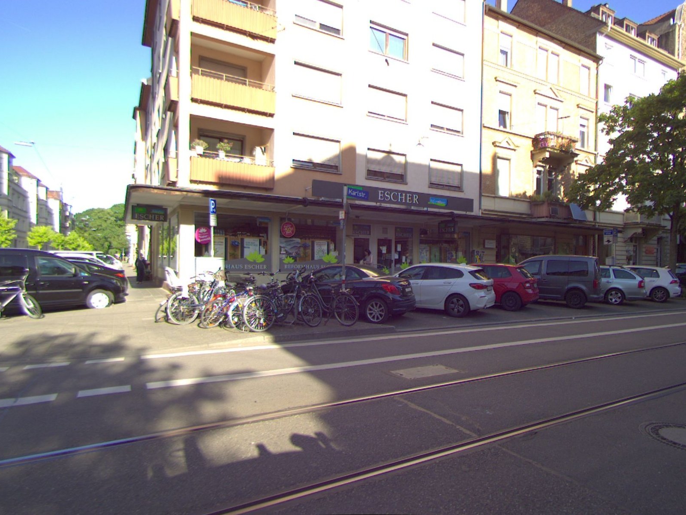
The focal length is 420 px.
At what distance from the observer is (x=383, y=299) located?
10.3m

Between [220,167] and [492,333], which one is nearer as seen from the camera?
[492,333]

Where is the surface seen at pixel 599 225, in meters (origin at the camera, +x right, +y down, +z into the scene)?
(15.35, -1.86, 24.38)

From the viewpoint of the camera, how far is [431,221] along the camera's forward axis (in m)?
21.2

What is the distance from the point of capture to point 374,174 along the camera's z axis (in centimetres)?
1977

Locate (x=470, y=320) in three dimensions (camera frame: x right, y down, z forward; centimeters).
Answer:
(326, 155, 1056)

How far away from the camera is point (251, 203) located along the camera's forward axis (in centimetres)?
1664

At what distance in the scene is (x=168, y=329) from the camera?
858cm

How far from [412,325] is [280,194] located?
761 centimetres

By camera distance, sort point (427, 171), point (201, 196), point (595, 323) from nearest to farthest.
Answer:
point (595, 323), point (201, 196), point (427, 171)

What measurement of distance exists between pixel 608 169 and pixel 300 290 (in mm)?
15851

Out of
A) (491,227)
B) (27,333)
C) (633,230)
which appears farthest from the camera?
(633,230)

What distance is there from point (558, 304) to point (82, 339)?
13968 millimetres

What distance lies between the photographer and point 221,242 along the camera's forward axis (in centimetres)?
1657

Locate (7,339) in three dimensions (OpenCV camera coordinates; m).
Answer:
(-5.93, 1.39, 7.90)

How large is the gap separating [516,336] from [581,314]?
551 centimetres

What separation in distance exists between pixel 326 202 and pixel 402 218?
17.6 ft

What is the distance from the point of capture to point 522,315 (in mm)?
11627

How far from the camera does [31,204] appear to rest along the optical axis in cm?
7309

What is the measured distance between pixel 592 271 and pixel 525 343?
28.1 feet

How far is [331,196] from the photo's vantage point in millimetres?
17409

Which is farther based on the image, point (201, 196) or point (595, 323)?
point (201, 196)

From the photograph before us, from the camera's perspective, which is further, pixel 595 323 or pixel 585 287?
pixel 585 287
